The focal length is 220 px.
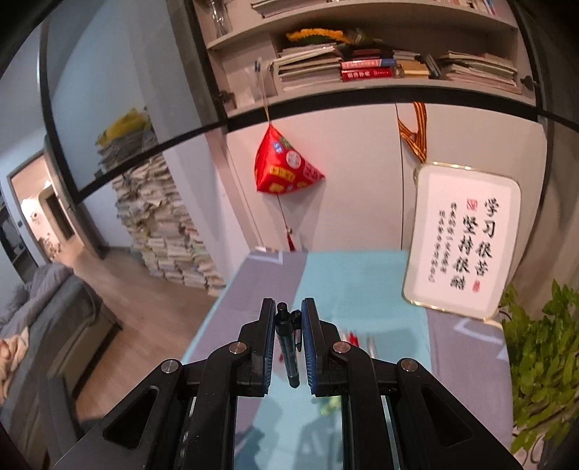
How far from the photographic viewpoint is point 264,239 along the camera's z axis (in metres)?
0.871

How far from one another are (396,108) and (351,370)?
0.601m

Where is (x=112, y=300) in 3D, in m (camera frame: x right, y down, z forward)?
(-1.574, 0.482, 1.507)

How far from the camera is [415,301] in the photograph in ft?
1.132

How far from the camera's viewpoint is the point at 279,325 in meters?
0.128

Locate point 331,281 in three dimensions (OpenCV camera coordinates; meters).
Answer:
(0.091, 0.072, 0.452)

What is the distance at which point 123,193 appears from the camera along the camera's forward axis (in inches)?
42.96

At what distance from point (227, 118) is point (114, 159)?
0.400 meters

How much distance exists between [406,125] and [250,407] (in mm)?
691

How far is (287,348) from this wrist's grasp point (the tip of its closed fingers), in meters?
0.029

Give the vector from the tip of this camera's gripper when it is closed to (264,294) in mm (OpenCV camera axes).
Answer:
(-51, 66, 340)

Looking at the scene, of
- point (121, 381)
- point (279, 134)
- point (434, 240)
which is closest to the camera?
point (434, 240)

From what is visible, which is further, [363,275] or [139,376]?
[139,376]

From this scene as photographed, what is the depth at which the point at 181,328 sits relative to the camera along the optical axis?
3.670 feet

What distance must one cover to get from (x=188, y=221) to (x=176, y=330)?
25.16 inches

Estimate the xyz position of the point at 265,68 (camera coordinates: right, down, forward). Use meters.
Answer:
(-0.068, -0.553, 0.523)

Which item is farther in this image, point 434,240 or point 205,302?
point 205,302

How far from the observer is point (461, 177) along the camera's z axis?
0.844 ft

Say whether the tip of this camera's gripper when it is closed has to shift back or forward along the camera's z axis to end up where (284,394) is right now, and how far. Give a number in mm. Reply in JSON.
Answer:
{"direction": "forward", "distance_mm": 157}

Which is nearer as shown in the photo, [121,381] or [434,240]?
[434,240]

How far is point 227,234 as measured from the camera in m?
0.833

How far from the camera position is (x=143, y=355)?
0.990 m

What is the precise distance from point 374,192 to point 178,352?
116.2 cm

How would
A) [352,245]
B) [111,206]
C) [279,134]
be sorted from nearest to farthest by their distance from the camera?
[279,134]
[352,245]
[111,206]

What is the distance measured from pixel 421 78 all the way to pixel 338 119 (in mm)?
270

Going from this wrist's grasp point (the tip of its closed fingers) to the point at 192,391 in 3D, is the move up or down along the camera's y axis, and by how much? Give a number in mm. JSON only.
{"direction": "down", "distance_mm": 18}

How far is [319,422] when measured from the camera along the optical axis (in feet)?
0.778
